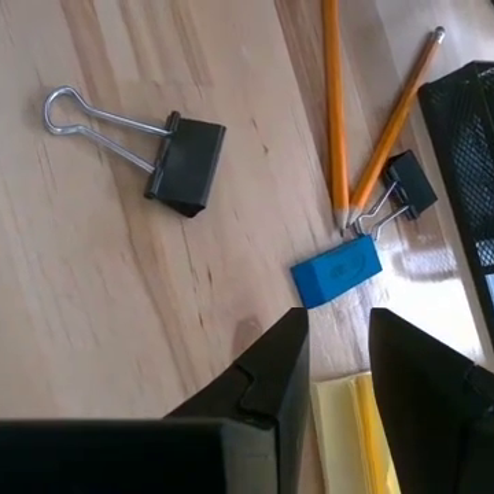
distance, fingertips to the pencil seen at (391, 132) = 16.3 cm
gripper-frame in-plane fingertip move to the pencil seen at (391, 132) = 3.7 cm to the right, 2.9 cm up
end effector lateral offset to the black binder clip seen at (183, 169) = 5.2 cm to the left
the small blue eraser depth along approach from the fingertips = 8.1 cm
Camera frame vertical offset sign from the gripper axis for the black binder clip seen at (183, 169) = up
